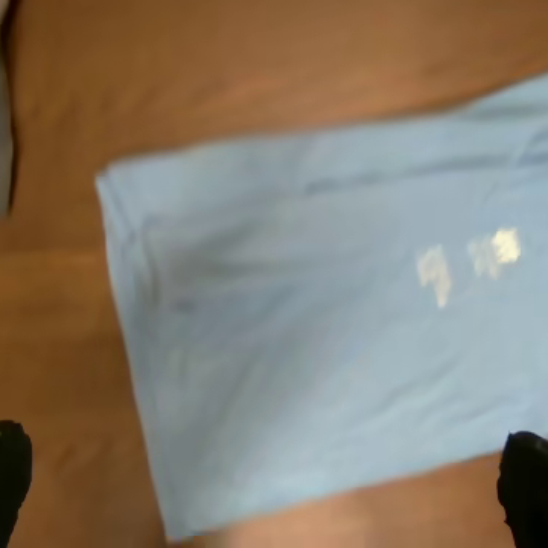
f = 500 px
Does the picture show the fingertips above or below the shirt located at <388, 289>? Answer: Below
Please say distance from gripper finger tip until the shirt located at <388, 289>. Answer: About 32.7 centimeters
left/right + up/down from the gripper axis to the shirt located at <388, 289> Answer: Right: 9.9 centimeters, then down: 11.7 centimeters
